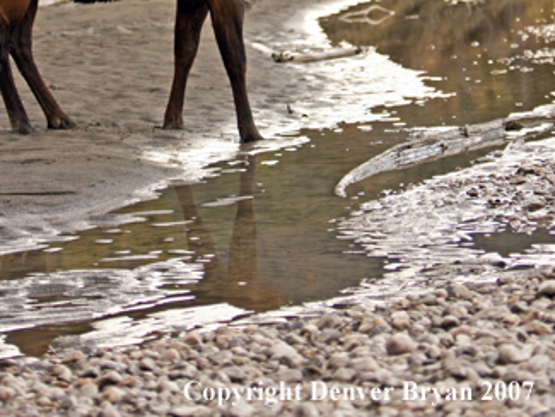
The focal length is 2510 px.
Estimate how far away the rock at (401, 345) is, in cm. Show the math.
Edges: (385, 343), (416, 343)
Physical span ≈ 11.2 cm
Span in pixels = 416 - 385 = 31 px
Distance from the camera = focal length * physical span / span in pixels = 2510 * 11.2 / 31 = 906.8 cm
